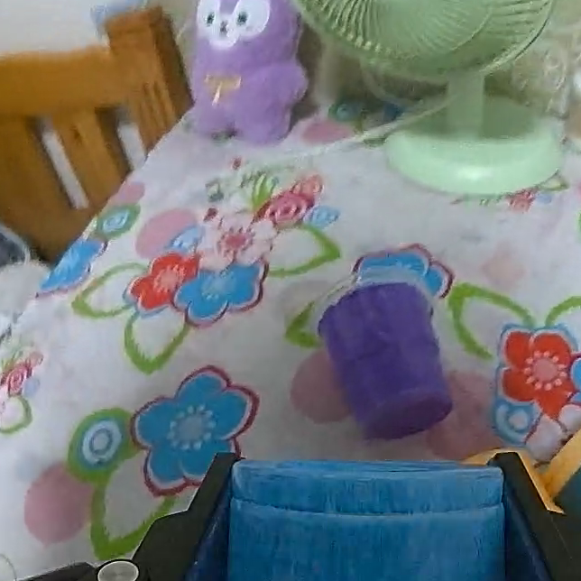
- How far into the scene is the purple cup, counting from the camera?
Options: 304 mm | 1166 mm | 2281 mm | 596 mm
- 304 mm
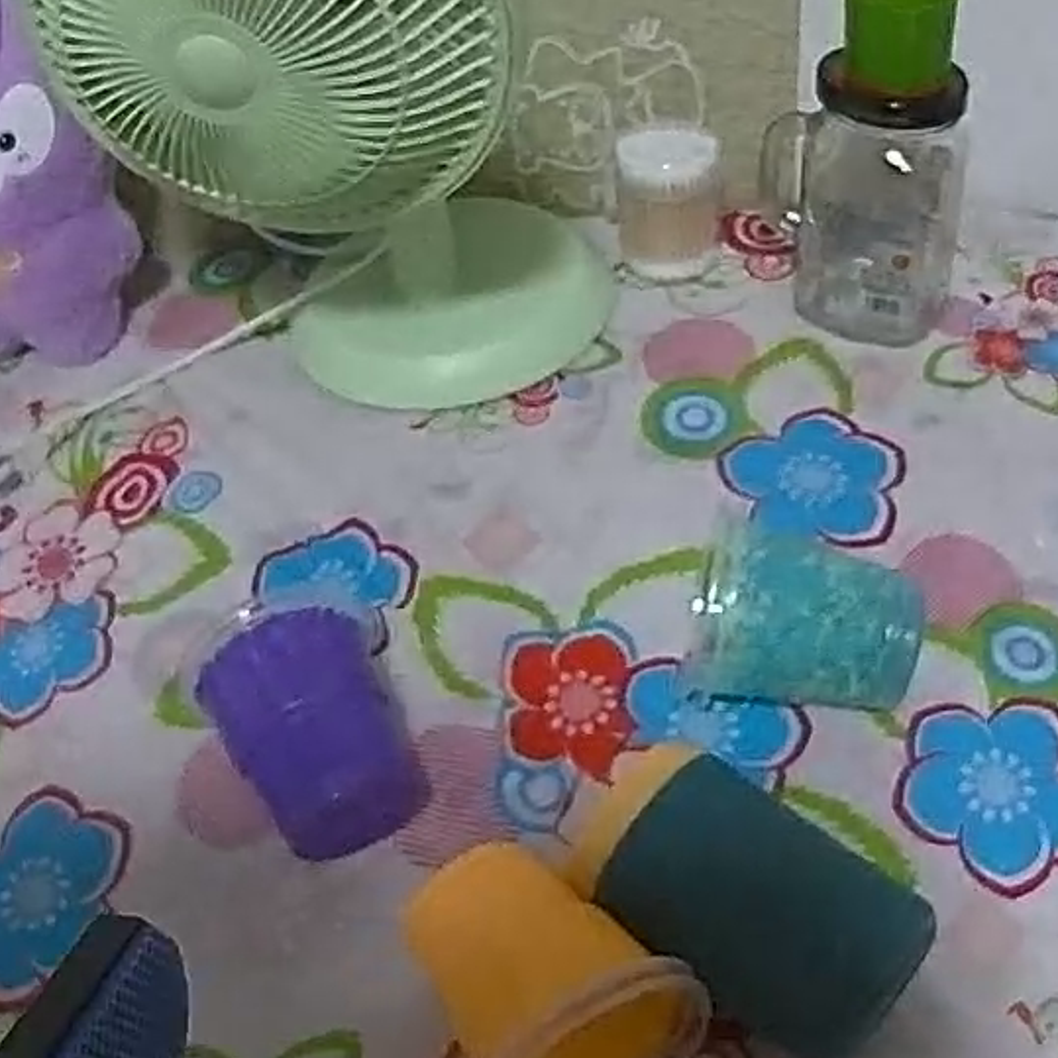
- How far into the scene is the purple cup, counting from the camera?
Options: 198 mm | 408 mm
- 408 mm
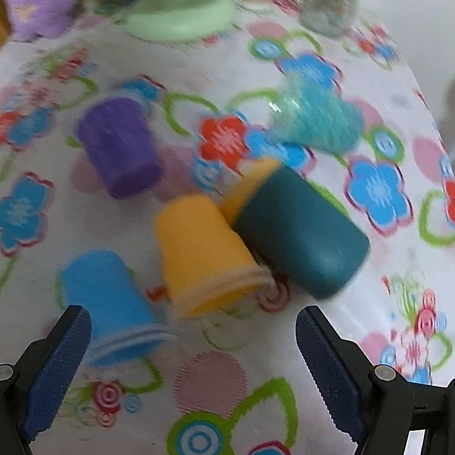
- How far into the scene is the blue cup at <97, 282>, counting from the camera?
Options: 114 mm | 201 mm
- 201 mm
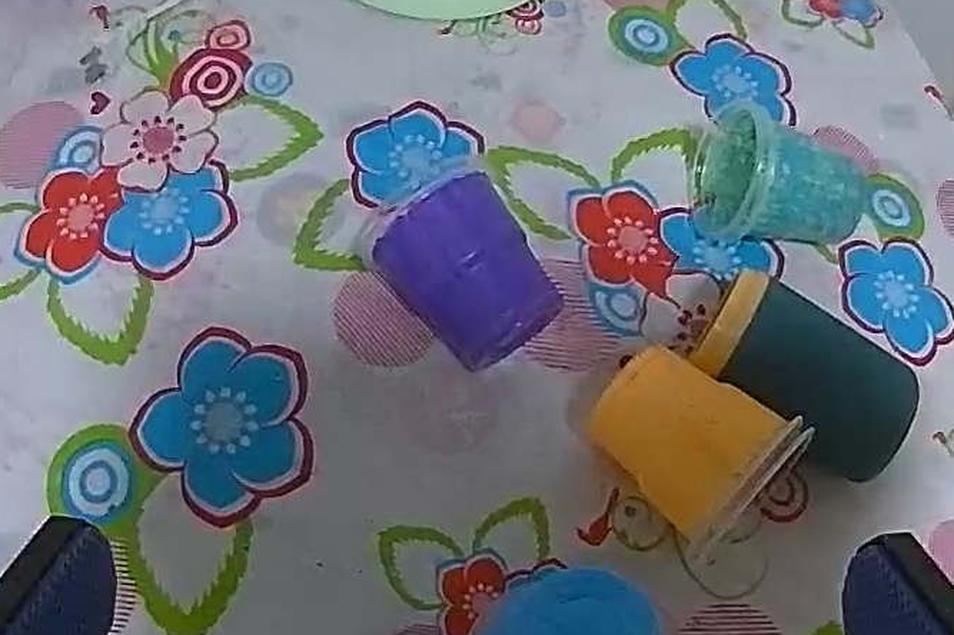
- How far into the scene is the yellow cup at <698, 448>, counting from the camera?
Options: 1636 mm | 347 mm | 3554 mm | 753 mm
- 347 mm
